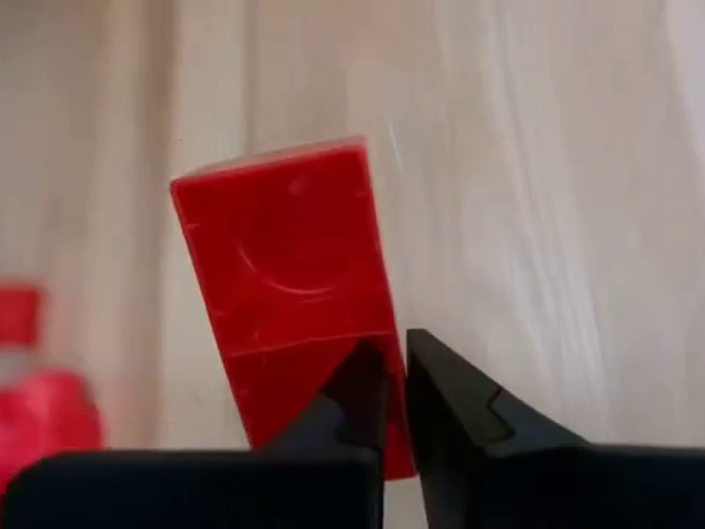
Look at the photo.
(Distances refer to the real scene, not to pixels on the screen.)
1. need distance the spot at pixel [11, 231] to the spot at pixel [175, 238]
10.4 centimeters
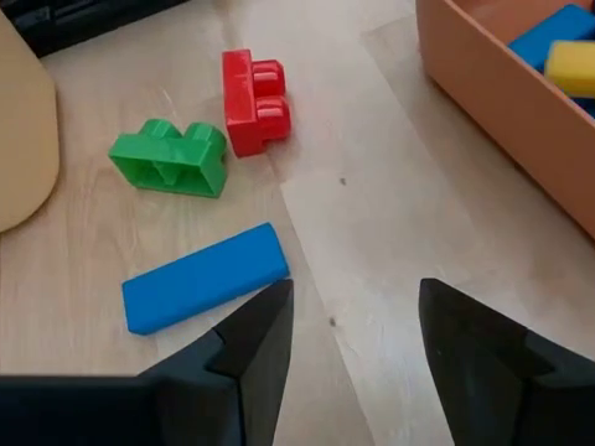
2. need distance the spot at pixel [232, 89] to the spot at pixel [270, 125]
3.3 centimeters
